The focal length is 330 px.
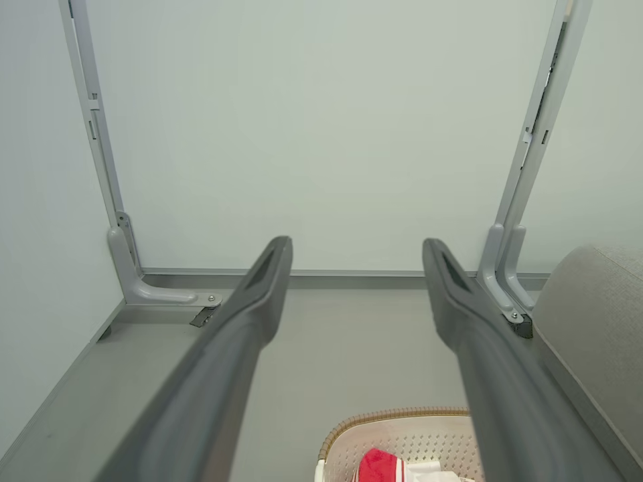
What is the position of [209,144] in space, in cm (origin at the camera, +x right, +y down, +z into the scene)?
(-24.4, -21.4, 73.5)

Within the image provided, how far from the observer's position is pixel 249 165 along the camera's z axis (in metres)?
0.760

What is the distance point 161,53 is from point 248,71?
17.0 centimetres

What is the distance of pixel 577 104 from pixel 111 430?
1.182 metres

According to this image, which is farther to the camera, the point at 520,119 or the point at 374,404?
the point at 520,119

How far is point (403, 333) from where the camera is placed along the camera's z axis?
2.657 ft

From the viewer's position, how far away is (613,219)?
855mm

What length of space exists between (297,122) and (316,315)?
480mm

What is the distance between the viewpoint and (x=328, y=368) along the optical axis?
71.4cm

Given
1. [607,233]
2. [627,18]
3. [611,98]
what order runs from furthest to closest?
1. [607,233]
2. [611,98]
3. [627,18]

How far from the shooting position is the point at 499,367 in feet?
0.208

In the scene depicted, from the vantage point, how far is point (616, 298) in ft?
1.612

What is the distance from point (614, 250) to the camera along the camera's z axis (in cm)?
54.7

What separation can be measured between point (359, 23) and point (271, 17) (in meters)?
0.172

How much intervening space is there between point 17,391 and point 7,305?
0.420 feet

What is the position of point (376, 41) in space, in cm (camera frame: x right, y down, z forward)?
(11.4, -41.1, 64.7)

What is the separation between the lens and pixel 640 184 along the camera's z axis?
31.69 inches

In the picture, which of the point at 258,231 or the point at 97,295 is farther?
the point at 258,231

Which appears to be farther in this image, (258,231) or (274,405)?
(258,231)

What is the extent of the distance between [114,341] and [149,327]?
0.242ft

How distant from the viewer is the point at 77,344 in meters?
0.609

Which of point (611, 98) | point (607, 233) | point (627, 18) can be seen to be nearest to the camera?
point (627, 18)

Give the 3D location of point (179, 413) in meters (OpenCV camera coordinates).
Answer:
(-0.025, 0.030, 0.059)
